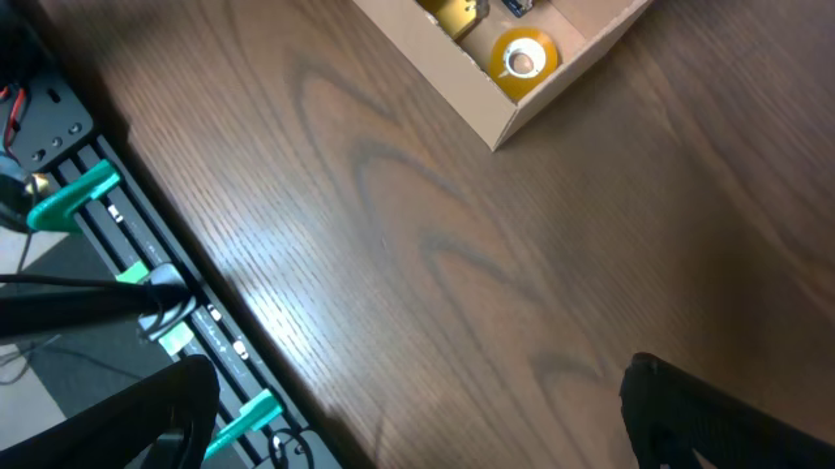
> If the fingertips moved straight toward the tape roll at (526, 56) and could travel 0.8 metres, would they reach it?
yes
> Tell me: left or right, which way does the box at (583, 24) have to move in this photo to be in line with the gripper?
left
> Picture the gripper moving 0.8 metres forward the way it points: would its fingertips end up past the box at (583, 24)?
yes
